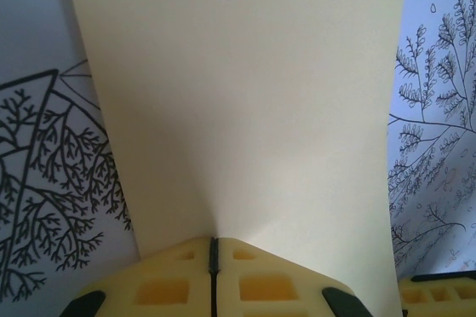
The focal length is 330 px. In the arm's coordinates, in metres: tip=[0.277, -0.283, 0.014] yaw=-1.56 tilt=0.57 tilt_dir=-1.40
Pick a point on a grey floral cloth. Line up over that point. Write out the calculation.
Grey floral cloth: pixel (8, 165)
Spot straight below the gripper: (211, 251)
Gap right in the picture ~ -0.044 m
Gap up in the picture ~ 0.038 m
Picture right, in the arm's axes = (cos(yaw), sin(yaw)) = (cos(-1.56), sin(-1.56)) = (0.011, -1.000)
Picture up, in the arm's axes = (-sin(yaw), cos(yaw)) = (1.000, 0.011)
Move = gap right * picture right + gap up * picture up = -0.044 * (0.011, -1.000) + 0.038 * (1.000, 0.011) = (0.038, 0.044) m
Goal = tip + move = (0.277, -0.283) + (0.038, 0.044) = (0.315, -0.239) m
Distance to move = sqrt(0.038**2 + 0.044**2) = 0.058 m
Lined up already (within 0.02 m)? 0.058 >= 0.02, so no
